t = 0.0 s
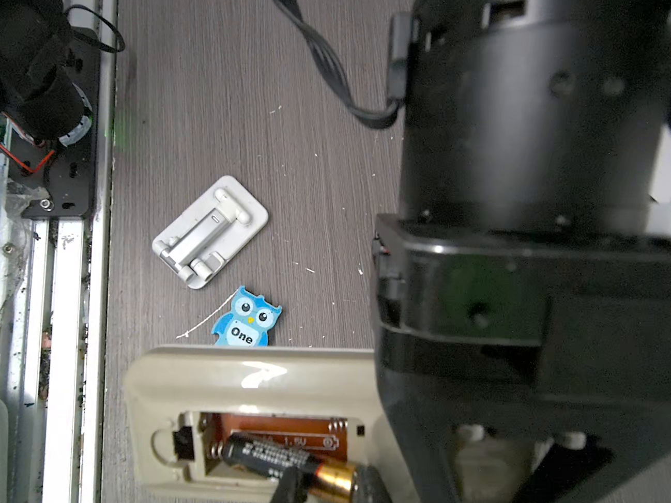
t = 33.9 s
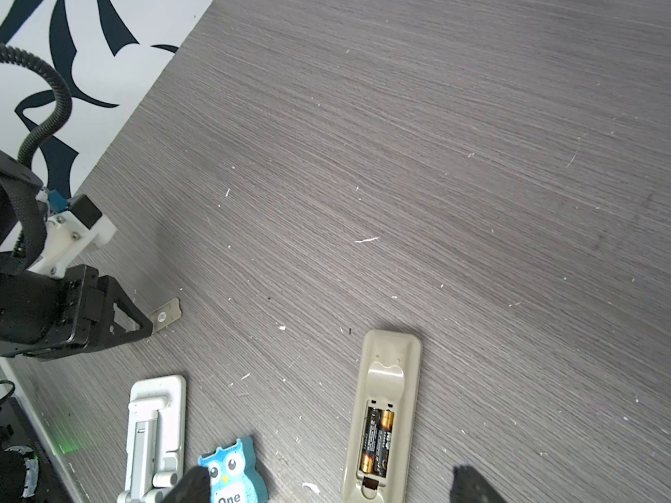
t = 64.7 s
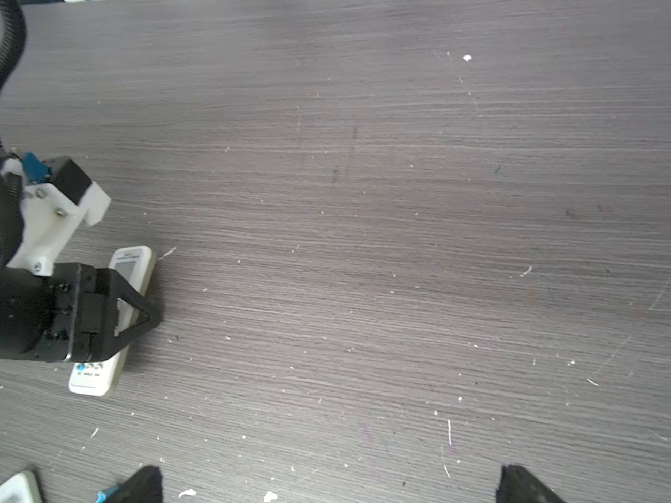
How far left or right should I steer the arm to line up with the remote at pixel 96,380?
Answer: left by 0.21 metres
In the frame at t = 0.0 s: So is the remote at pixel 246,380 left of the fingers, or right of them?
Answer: left
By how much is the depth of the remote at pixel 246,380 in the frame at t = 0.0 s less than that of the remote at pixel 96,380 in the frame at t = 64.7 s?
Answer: 0.21 metres
